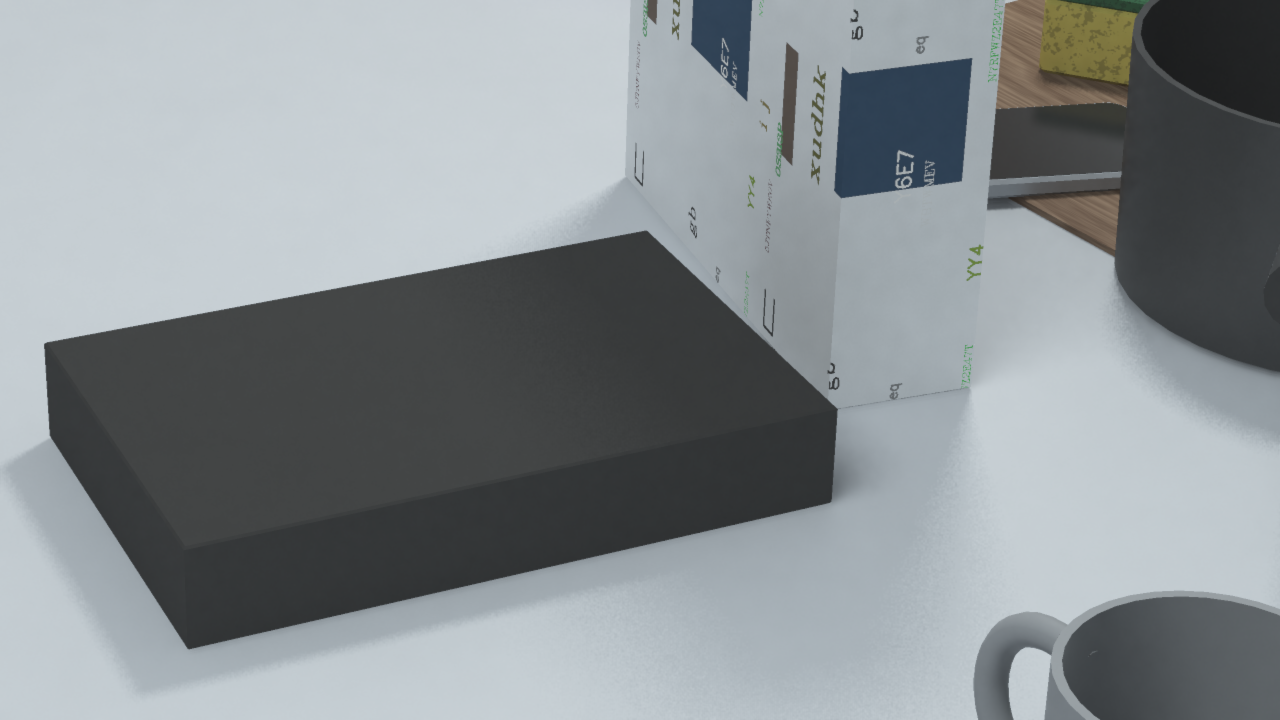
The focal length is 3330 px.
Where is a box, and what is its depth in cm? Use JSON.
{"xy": [430, 433], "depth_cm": 107.4}
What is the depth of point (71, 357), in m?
1.111
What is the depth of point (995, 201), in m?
1.327
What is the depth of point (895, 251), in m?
1.149
